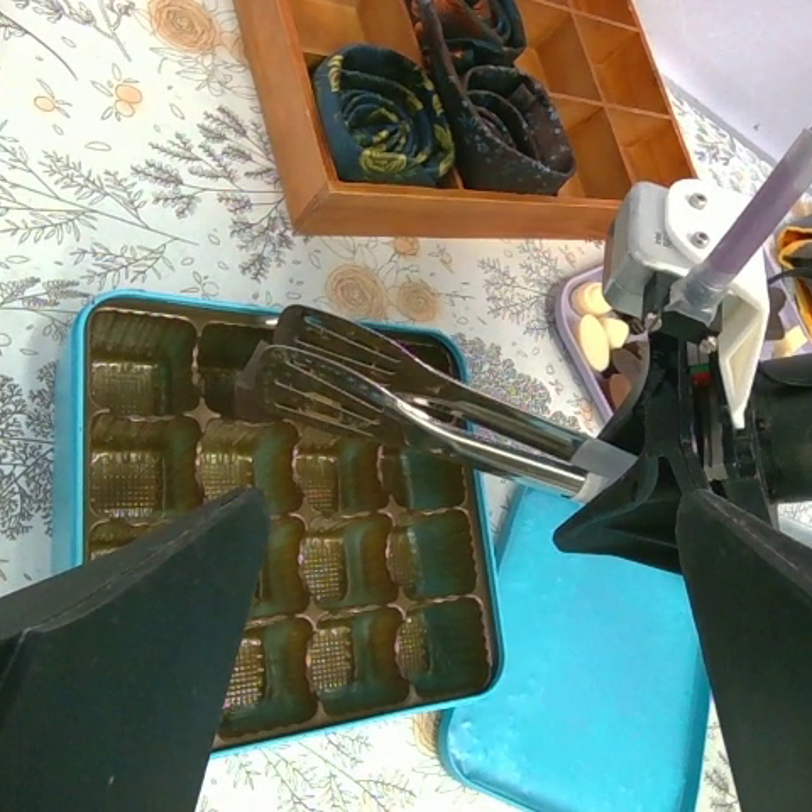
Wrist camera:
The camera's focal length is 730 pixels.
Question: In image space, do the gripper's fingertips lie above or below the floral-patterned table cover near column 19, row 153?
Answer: below

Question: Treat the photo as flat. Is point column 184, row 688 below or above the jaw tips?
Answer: below

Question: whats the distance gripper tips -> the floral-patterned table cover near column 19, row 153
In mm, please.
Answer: 318mm

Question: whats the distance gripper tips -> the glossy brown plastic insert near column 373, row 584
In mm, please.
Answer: 205mm

